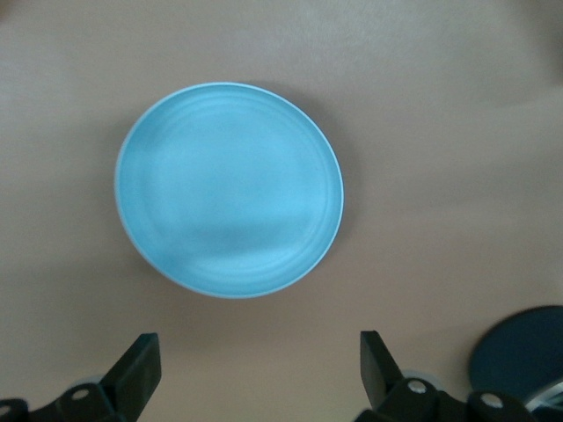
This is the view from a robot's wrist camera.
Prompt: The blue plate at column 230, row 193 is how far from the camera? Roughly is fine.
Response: ~32 cm.

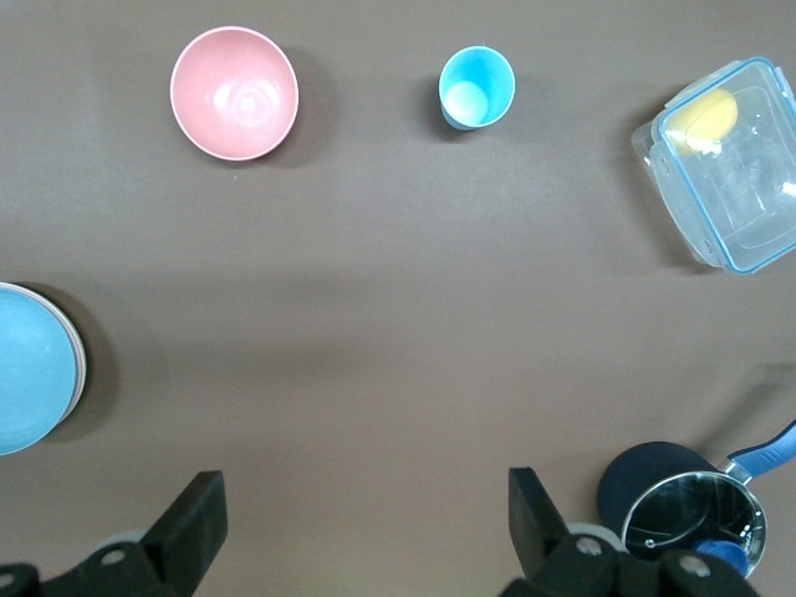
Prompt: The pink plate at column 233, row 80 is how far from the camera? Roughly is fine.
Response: ~54 cm.

